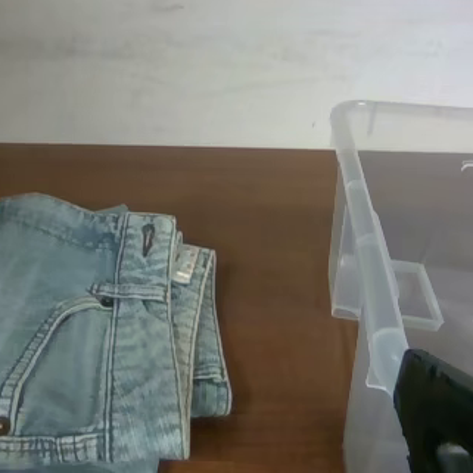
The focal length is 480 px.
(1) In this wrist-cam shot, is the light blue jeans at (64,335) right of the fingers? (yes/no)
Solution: No
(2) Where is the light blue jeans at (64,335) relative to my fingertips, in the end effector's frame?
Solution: Left 6.4 cm / down 12.7 cm / forward 16.0 cm
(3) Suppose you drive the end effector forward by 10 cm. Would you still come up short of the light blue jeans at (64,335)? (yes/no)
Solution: Yes
